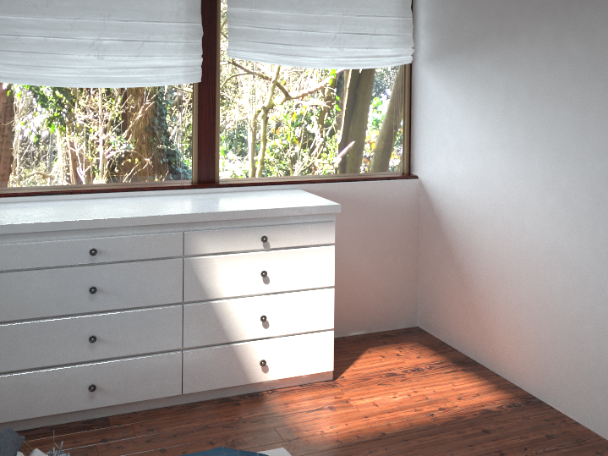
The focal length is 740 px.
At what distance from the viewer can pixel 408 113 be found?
4.51 m

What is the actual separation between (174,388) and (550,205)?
1.91 m

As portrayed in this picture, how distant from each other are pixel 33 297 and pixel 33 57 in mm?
1183

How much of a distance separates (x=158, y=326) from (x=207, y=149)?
1087 mm

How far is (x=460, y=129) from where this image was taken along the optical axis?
404 cm

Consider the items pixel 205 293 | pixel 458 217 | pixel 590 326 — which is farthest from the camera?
pixel 458 217

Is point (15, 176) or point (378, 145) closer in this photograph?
point (15, 176)

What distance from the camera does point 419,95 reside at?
4.42 metres

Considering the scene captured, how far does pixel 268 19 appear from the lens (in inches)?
158

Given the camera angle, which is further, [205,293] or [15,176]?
[15,176]

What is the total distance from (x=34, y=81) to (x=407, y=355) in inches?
95.5

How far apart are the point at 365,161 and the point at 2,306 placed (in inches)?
85.9

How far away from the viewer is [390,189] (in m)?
4.43

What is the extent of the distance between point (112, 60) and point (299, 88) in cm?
109

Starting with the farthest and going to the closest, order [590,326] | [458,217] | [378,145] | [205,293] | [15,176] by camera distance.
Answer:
[378,145] > [458,217] > [15,176] > [205,293] > [590,326]

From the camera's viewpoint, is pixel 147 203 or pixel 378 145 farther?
pixel 378 145

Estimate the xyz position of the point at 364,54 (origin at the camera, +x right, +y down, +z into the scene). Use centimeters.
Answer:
(36, -101, 423)

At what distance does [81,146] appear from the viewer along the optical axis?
152 inches

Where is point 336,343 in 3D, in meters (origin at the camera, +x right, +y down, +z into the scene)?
(0.19, 0.64, 4.37)

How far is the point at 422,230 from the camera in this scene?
452cm

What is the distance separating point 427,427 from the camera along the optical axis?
11.0 ft

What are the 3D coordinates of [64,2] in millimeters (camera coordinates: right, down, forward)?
(-1205, -1122, 3626)

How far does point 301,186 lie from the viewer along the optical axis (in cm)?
422
